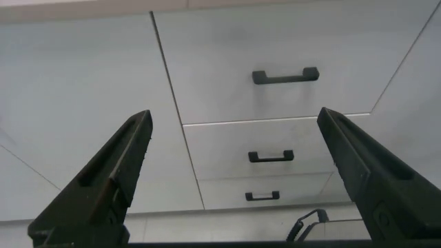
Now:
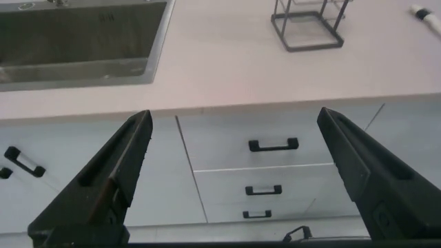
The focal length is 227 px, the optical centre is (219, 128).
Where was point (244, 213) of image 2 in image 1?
[247, 195]
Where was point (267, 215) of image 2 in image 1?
[274, 197]
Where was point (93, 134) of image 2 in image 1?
[42, 50]
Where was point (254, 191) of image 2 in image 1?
[260, 157]
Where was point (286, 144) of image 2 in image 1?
[301, 74]
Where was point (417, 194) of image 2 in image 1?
on the gripper
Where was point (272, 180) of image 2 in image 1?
[282, 140]
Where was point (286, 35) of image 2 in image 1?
out of view
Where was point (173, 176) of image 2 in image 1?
[158, 131]
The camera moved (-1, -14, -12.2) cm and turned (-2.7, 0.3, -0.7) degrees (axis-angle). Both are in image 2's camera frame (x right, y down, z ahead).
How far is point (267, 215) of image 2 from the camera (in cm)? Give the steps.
In image 1: (274, 197)
Lens distortion: small
Without the rotation = (274, 197) rotated by (2.7, -0.3, 0.7) degrees = (271, 186)
Parallax in y = 186 - 215 = -29 px
Pixels from centre = 186 - 128 = 58 px
Depth = (focal length * move down - pixels from centre * move ahead) / parallax = (227 * (-14) - 58 * (-12.2)) / (-29) = (-3178 - (-707.6)) / (-29) = -2470.4 / (-29) = 85.2 cm
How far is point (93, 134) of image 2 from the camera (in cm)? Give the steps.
In image 1: (42, 50)
Lens distortion: small
Without the rotation = (42, 50) rotated by (2.7, -0.3, 0.7) degrees = (38, 35)
Parallax in y = 35 - 134 = -99 px
Pixels from centre = 35 - 128 = -93 px
Depth = (focal length * move down - pixels from centre * move ahead) / parallax = (227 * (-14) - (-93) * (-12.2)) / (-99) = (-3178 - 1134.6) / (-99) = -4312.6 / (-99) = 43.6 cm
